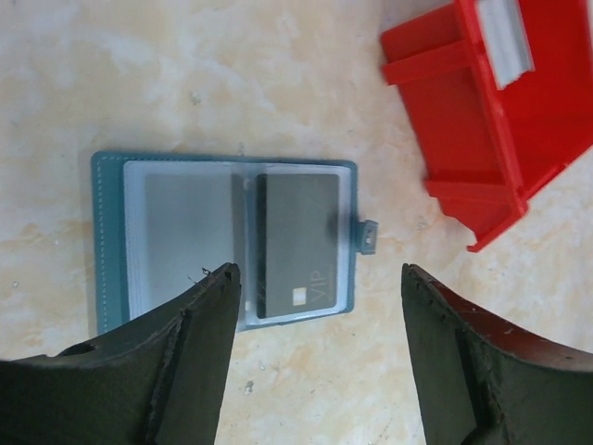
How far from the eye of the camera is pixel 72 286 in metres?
0.202

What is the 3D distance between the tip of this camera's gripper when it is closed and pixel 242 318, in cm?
10.2

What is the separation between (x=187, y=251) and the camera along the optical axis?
0.693 feet

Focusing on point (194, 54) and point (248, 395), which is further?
point (248, 395)

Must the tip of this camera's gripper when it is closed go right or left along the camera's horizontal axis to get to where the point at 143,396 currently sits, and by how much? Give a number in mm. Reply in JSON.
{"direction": "left", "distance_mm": 35}

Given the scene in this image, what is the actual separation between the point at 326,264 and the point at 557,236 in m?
0.298

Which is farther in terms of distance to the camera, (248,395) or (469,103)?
(248,395)

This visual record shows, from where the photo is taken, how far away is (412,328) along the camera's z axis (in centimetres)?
12.9

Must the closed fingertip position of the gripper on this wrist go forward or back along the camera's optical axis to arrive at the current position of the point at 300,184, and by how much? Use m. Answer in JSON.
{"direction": "forward", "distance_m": 0.089}

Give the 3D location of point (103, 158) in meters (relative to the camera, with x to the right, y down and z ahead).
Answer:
(-0.089, -0.029, 0.190)

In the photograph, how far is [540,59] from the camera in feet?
0.938

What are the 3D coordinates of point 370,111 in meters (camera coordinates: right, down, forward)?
(0.051, -0.076, 0.273)

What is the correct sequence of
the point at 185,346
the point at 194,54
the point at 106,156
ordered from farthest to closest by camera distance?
the point at 194,54 > the point at 106,156 > the point at 185,346

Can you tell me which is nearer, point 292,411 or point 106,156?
point 106,156

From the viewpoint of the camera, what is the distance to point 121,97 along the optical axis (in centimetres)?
20.2

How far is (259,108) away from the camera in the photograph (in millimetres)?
236

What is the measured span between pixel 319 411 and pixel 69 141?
0.229 m

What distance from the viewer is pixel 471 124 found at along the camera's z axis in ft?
0.782

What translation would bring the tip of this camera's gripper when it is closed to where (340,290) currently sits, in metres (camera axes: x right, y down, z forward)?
(0.020, 0.025, 0.112)

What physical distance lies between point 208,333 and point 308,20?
207 mm

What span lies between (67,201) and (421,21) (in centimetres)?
21.8

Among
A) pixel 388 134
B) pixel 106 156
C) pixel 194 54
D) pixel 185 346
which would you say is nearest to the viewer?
pixel 185 346

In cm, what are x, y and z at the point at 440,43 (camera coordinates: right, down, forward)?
(8.3, -10.4, 22.6)

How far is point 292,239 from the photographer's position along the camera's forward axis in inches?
9.45

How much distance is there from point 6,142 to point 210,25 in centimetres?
11.4

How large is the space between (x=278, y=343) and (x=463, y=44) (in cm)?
20.8

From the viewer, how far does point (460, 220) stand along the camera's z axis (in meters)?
0.300
